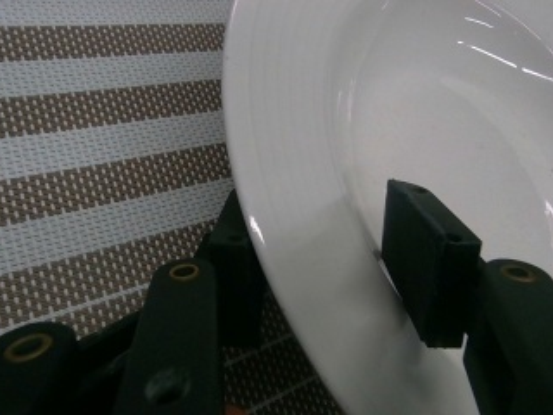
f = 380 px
Operator: The spot at pixel column 484, row 64 is how far from the camera (m)?
Robot: 0.161
Operator: What distance is there between the mat near column 52, row 156 and the spot at pixel column 484, row 64 (m)?
Robot: 0.170
Operator: what depth is the mat near column 52, row 156 at
Use m.
Robot: 0.098
Operator: Compute the depth of the spot at pixel column 483, row 42 in camera coordinates. Use m.
Robot: 0.159
Operator: What distance separates the spot at pixel column 265, row 256 from the camera (m)?
Robot: 0.068
Operator: What's the z-distance of the spot at pixel column 80, row 140 from the camera (m)?
Robot: 0.102
Operator: From where the camera is, is the spot at pixel column 526, row 44 the more distant one compared to the spot at pixel column 30, row 71? True or false?
Robot: true
Operator: Where along the depth axis is the spot at pixel column 510, row 203, counting from the camera (m)?
Robot: 0.148
